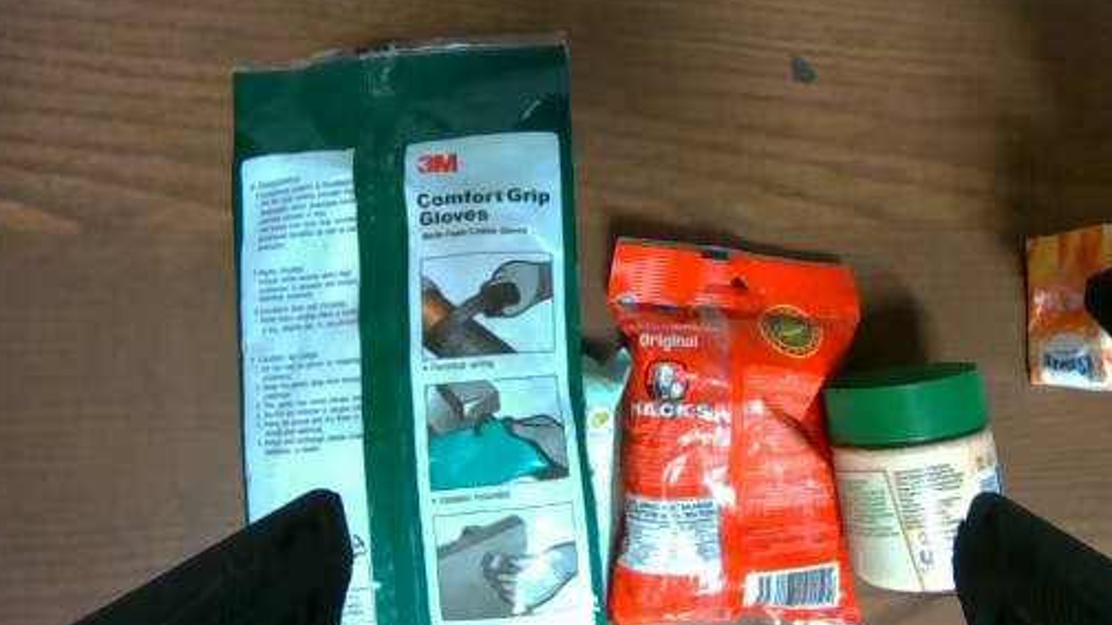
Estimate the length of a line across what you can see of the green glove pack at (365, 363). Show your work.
Physical size ≈ 13.2 cm
Edges: (241, 369), (581, 355)
Size in the image = sqrt((581 - 241)^2 + (369 - 355)^2) = 340 px
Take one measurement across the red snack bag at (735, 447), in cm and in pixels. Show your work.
Physical size ≈ 15.2 cm
Edges: (734, 616), (737, 252)
Size in the image = sqrt((737 - 734)^2 + (616 - 252)^2) = 364 px
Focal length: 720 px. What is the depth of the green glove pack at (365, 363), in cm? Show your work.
Distance from the camera = focal length * physical size / size in the image = 720 * 13.2 / 340 = 28.0 cm
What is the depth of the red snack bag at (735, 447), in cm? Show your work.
Distance from the camera = focal length * physical size / size in the image = 720 * 15.2 / 364 = 30.1 cm
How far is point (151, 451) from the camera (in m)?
0.277
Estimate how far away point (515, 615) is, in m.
0.260
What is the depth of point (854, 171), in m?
0.352
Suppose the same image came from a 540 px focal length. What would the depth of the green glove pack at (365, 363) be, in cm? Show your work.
Distance from the camera = focal length * physical size / size in the image = 540 * 13.2 / 340 = 21.0 cm
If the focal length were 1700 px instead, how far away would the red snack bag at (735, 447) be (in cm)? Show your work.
Distance from the camera = focal length * physical size / size in the image = 1700 * 15.2 / 364 = 71.0 cm
